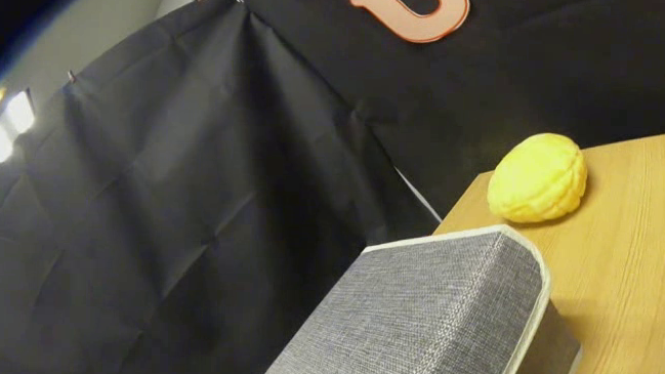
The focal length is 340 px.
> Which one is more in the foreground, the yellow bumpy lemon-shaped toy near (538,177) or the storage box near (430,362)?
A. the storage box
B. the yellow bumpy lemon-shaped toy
A.
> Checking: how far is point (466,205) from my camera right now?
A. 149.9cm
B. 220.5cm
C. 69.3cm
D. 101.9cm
C.
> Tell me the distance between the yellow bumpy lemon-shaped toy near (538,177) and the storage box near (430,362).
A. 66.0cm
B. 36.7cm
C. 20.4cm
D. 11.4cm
B.
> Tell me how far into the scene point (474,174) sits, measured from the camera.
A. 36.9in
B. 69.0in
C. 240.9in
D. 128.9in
A.
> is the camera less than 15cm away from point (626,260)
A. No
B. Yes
A.
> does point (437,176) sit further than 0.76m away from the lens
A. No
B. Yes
B.
